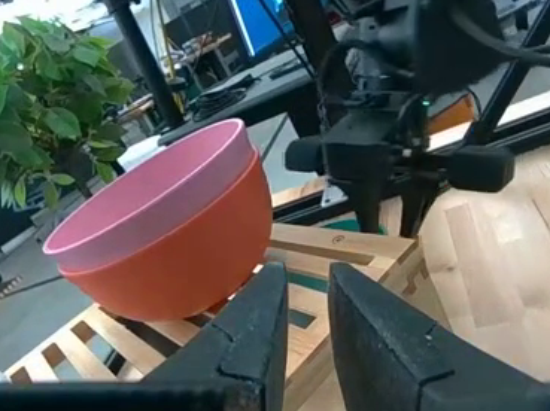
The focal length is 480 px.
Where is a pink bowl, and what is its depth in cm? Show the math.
Position in the image: (96, 240)
Edge pixels: (55, 259), (248, 140)
Size in pixels = sqrt((248 - 55)^2 + (259 - 140)^2) = 227 px
Actual size ≈ 13.4 cm
Depth = focal length * actual size / size in pixels = 480 * 13.4 / 227 = 28.3 cm
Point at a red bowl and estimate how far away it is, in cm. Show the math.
Position in the image: (164, 283)
Edge pixels: (103, 307), (270, 207)
Size in pixels = sqrt((270 - 103)^2 + (307 - 207)^2) = 195 px
Actual size ≈ 12.2 cm
Depth = focal length * actual size / size in pixels = 480 * 12.2 / 195 = 30.0 cm
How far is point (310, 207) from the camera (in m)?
0.81
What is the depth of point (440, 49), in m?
0.31
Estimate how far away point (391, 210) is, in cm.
53.5
